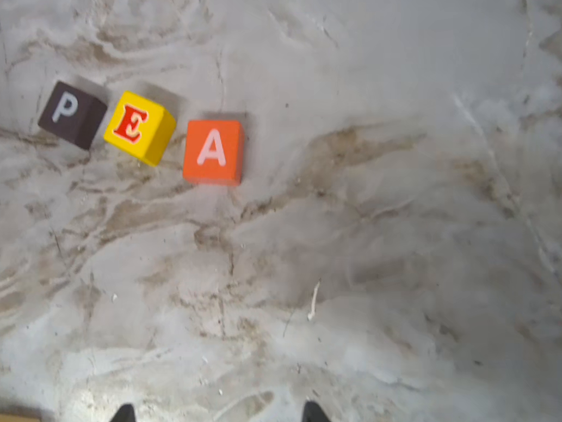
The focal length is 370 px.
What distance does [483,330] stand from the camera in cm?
18.3

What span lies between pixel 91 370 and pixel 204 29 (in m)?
0.20

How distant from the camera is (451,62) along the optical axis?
20.3 centimetres

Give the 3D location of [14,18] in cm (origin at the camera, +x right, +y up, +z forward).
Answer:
(-18.8, 12.7, 23.0)

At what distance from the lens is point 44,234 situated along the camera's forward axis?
0.20 metres

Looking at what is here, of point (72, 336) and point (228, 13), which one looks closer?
point (72, 336)

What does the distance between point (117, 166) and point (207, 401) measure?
13.3cm

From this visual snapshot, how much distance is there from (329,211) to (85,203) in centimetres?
14.2

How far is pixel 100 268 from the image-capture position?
19.9 centimetres

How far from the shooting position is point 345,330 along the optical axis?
7.31 inches

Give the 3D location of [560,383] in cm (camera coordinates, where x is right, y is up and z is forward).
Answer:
(11.6, -6.8, 17.8)

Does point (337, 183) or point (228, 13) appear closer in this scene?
point (337, 183)

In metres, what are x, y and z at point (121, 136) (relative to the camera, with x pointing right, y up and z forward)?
(-0.088, 0.038, 0.189)

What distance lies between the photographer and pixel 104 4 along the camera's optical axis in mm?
225

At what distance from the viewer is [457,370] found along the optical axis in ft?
0.59

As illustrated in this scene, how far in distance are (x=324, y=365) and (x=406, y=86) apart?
138mm

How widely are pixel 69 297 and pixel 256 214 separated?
11.9cm

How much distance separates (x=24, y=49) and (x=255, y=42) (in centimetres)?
16.0

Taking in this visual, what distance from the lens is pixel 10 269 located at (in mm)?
202

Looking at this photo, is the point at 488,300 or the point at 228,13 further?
the point at 228,13

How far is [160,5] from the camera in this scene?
0.22 m
